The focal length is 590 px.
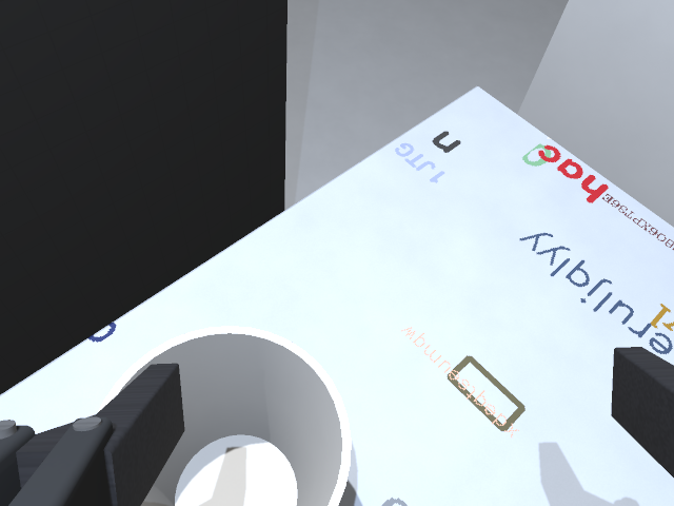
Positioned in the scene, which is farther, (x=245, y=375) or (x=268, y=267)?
(x=268, y=267)

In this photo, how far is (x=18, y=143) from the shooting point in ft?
1.564

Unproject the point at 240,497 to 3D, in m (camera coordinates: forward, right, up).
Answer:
(0.264, -0.043, -0.109)

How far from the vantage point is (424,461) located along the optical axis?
28.3 cm

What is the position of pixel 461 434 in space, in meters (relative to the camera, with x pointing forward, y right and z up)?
(0.291, 0.062, -0.090)

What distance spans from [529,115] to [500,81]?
96.4cm

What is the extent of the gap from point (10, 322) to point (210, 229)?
0.247 m

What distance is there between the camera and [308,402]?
228 millimetres

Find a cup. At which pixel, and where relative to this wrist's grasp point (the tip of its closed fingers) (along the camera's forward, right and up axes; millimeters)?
(250,423), offset (129, -54, -45)

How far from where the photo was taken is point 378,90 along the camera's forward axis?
4.630 ft

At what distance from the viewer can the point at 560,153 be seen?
0.406 metres

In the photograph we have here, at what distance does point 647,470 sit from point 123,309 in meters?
0.617

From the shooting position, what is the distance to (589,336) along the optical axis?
328 millimetres

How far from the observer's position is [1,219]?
0.516 m

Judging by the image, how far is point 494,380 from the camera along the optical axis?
1.013 feet

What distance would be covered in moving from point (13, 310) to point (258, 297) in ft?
1.309

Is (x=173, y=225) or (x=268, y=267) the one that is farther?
(x=173, y=225)

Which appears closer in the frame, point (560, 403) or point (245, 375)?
point (245, 375)
